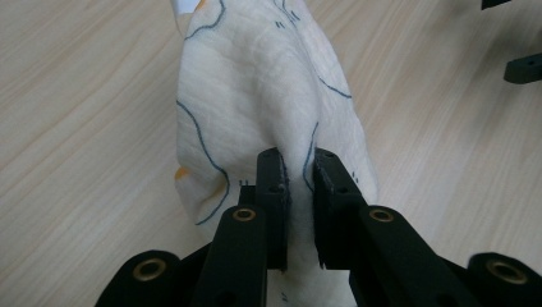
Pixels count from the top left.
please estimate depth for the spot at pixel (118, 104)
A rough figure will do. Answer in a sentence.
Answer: The camera's distance to the spot at pixel (118, 104) comes out to 8 inches.
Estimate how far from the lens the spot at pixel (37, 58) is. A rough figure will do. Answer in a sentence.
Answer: Relative to the camera, the spot at pixel (37, 58) sits at a depth of 8 inches.
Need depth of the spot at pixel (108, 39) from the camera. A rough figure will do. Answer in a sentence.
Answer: The camera is separated from the spot at pixel (108, 39) by 8 inches.
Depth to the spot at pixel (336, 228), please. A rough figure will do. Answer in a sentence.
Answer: The spot at pixel (336, 228) lies at roughly 3 inches from the camera.
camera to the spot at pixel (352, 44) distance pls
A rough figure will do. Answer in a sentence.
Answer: The distance between the lens and the spot at pixel (352, 44) is 9 inches.
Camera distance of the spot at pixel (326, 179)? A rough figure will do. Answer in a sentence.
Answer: Along the camera's viewing axis, the spot at pixel (326, 179) is 3 inches out.
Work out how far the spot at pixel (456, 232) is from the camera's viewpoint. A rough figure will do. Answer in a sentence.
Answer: The spot at pixel (456, 232) lies at roughly 8 inches from the camera.
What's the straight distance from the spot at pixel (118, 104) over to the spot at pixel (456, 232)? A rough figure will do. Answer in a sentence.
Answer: As the crow flies, the spot at pixel (118, 104) to the spot at pixel (456, 232) is 10 inches.
